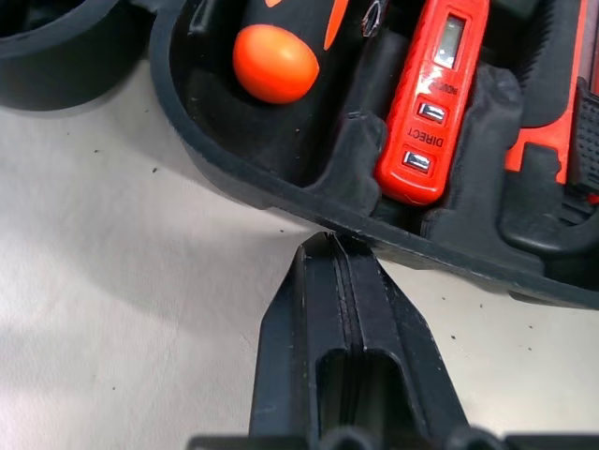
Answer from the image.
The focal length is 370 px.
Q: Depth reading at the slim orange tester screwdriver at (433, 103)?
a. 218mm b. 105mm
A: b.
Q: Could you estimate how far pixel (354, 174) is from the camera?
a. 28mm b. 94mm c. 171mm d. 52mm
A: b.
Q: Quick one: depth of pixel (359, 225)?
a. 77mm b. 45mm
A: a.
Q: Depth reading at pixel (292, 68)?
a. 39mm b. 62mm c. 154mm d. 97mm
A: d.
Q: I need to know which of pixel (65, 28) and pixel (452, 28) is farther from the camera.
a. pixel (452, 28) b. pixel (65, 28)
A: a.
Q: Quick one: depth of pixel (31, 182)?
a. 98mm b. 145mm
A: a.
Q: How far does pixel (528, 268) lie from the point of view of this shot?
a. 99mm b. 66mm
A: a.
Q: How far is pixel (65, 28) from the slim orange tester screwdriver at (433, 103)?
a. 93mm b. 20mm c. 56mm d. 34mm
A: a.
